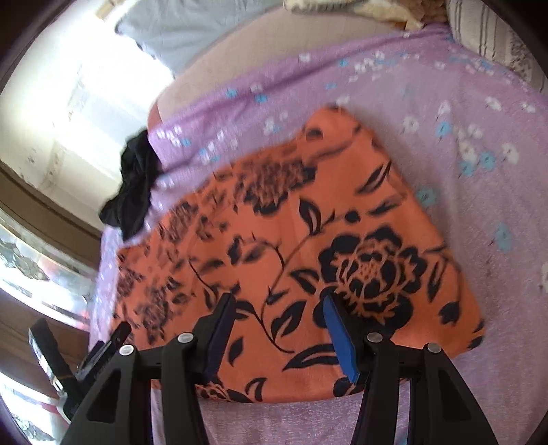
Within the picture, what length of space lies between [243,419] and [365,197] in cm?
19.7

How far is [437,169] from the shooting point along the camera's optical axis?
135mm

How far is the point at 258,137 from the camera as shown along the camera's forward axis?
1.049 feet

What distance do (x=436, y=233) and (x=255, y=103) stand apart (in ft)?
1.380

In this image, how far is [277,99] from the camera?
341mm

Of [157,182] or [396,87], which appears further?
[157,182]

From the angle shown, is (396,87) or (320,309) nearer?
(320,309)

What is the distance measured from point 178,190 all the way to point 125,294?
232 mm

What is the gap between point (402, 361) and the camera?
0.059 meters

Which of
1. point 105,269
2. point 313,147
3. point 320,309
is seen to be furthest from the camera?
point 105,269

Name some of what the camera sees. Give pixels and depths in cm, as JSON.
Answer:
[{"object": "purple flowered bedsheet", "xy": [445, 191], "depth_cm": 12.5}]

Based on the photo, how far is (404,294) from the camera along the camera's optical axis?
96 mm

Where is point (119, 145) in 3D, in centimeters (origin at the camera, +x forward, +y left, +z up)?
(121.9, 128.7, 77.9)

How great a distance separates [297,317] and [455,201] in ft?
0.484

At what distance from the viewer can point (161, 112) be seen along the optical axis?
40.4 cm

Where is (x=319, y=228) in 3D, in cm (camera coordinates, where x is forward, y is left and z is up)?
(14.4, -2.9, 0.8)

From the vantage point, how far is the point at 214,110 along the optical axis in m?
0.381

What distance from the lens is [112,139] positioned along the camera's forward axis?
1.151 metres
